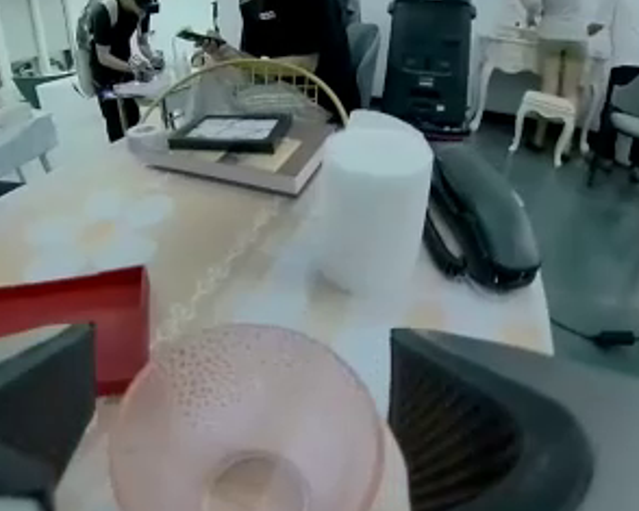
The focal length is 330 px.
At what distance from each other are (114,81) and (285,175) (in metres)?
2.01

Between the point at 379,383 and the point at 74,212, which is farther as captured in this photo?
the point at 74,212

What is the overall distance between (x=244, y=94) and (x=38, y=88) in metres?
3.79

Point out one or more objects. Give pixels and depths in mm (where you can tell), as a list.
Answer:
- cup [244,449]
- tray [111,325]: 208 mm

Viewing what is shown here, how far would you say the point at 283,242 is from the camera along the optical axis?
30.5cm

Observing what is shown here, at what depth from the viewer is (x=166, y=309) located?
0.23m

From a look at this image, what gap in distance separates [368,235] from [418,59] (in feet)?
7.56

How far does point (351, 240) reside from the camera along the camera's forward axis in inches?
9.44

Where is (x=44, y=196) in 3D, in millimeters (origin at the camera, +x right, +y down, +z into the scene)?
(-360, -59, 334)

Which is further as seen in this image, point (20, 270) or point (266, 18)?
point (266, 18)

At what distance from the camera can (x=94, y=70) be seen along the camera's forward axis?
1.48 m

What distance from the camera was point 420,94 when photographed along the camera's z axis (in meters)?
2.15

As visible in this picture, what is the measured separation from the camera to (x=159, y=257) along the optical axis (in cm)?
27.6

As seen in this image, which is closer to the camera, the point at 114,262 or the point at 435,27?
the point at 114,262

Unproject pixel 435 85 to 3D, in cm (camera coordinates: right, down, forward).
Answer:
(86.2, -112.2, 209.7)

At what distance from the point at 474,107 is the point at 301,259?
105.58 inches

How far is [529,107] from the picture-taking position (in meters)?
2.04

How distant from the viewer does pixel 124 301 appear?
0.23 m
